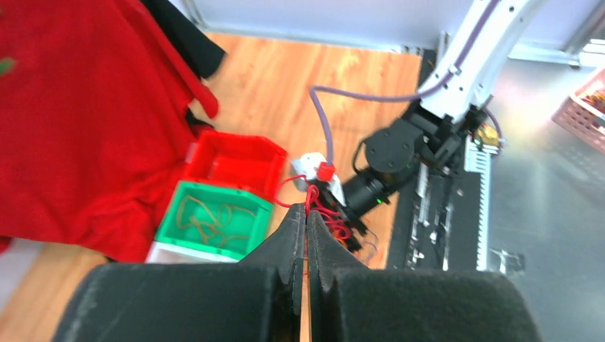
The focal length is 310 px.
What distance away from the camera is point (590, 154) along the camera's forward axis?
0.602 m

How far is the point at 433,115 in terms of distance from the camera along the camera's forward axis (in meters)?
0.409

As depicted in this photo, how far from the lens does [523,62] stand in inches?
28.53

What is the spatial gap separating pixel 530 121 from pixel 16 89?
911 millimetres

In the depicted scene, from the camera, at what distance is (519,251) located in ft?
1.769

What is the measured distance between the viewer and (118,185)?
2.102 ft

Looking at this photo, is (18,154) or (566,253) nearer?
(18,154)

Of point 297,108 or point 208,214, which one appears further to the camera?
point 297,108

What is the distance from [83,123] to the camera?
52.6 centimetres

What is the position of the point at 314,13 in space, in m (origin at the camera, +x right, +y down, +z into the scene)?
(0.033, -0.435, 0.860)

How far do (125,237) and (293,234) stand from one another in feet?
2.013

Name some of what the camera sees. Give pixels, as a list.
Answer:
- red cable (307, 198)

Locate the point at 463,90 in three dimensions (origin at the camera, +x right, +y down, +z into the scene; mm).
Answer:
(197, -98, 377)

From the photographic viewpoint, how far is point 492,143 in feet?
2.078

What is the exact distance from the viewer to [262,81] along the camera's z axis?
804 millimetres

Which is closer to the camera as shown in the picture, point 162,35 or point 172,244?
point 162,35

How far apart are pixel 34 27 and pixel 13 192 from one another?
0.922ft

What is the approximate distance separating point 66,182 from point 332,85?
591mm
